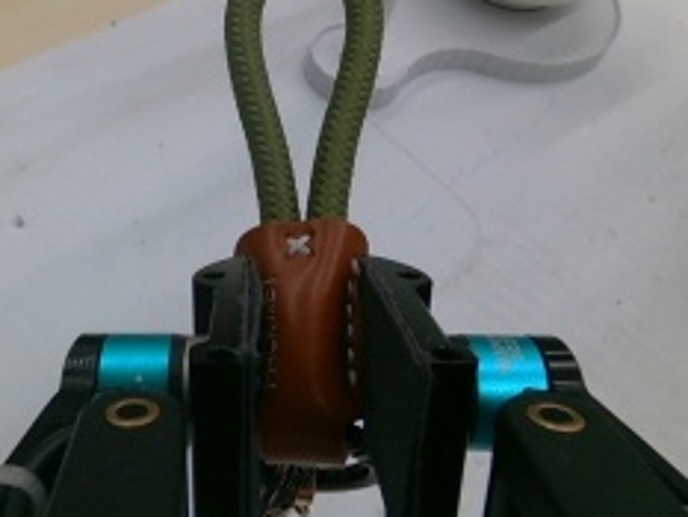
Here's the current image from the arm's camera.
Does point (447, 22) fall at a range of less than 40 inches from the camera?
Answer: yep
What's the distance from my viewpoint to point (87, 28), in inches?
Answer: approximately 14.5 inches
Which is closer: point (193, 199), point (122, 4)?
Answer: point (193, 199)
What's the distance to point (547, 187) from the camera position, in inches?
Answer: approximately 15.0 inches
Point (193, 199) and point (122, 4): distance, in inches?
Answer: approximately 6.6 inches
